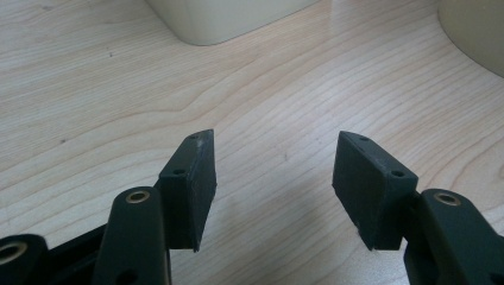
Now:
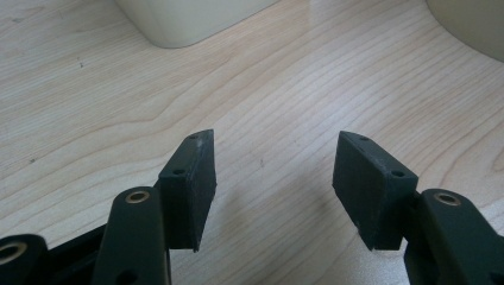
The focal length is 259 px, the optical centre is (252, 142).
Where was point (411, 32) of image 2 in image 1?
[425, 47]
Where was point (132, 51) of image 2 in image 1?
[161, 45]
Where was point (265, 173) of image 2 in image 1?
[289, 167]
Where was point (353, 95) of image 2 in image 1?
[371, 101]
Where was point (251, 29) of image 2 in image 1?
[275, 33]
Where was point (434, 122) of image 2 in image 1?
[446, 131]
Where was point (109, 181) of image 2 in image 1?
[139, 164]
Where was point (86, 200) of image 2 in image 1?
[115, 181]
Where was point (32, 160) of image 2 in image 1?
[63, 141]
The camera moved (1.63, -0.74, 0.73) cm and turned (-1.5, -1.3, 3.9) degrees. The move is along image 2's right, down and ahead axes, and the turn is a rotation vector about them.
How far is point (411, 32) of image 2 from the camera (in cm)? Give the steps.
In image 1: (425, 47)
Lens distortion: small
With the camera's turn undone = (425, 47) rotated by (1.5, 1.3, -3.9) degrees = (428, 26)
Parallax in x = 428 − 411 = 17 px
Pixels from centre = 428 − 252 = 176 px
Depth = (focal length × move right − pixels from centre × move ahead) ÷ parallax = (259 × 1.63 − 176 × 0.73) ÷ 17 = (422.17 − 128.48) ÷ 17 = 293.69 ÷ 17 = 17.3 cm
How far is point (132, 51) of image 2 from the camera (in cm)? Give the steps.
In image 1: (161, 45)
Lens distortion: small
With the camera's turn undone = (161, 45) rotated by (1.5, 1.3, -3.9) degrees = (160, 44)
Parallax in x = 160 − 132 = 28 px
Pixels from centre = 160 − 252 = -92 px
Depth = (focal length × move right − pixels from centre × move ahead) ÷ parallax = (259 × 1.63 − (-92) × 0.73) ÷ 28 = (422.17 − (-67.16)) ÷ 28 = 489.33 ÷ 28 = 17.5 cm
